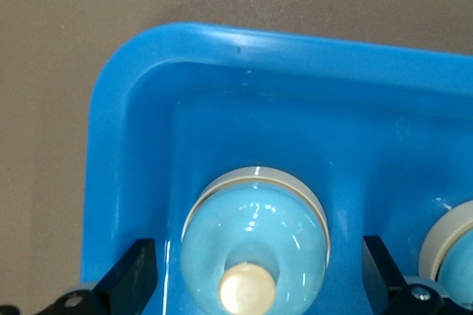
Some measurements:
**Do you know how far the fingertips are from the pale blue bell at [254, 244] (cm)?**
4.6 cm

